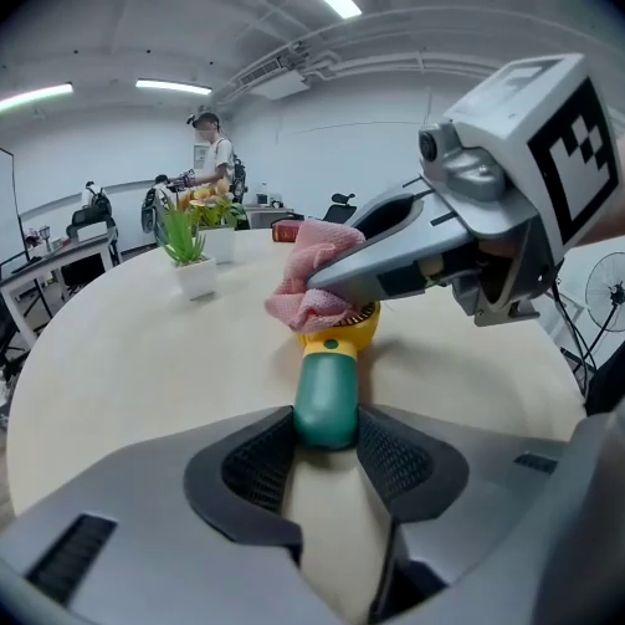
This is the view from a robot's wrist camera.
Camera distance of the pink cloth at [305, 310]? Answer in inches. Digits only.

4.6

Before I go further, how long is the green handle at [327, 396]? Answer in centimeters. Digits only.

5.4

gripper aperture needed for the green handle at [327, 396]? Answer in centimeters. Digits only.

3.4

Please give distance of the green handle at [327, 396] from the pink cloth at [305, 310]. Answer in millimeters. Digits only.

54

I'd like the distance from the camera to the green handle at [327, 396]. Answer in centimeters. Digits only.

9.9

